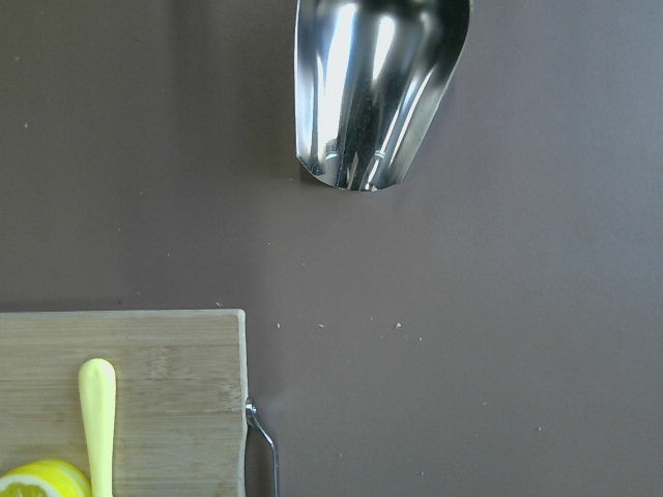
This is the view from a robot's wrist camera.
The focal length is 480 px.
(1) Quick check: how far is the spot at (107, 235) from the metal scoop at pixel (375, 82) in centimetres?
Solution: 19.9 cm
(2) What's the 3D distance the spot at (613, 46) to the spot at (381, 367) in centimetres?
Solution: 25.6 cm
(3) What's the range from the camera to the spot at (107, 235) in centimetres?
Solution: 31.6 cm
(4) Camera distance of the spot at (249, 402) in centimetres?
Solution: 32.0 cm
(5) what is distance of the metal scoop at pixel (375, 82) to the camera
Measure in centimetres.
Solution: 28.3 cm
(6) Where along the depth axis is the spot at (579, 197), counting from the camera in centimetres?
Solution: 31.2 cm
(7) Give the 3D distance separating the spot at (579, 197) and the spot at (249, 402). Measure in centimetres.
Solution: 25.6 cm
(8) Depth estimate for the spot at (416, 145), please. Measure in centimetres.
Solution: 29.0 cm
